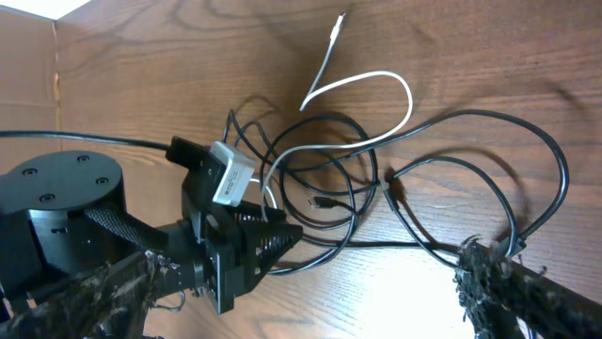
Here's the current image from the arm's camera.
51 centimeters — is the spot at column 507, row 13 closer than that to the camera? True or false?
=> True.
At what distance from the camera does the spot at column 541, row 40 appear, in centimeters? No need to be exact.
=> 24 centimeters.
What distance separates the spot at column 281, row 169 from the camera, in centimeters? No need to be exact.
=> 39 centimeters.
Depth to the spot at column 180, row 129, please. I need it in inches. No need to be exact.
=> 20 inches.
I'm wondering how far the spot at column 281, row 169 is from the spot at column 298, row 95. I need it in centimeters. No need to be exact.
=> 9 centimeters.
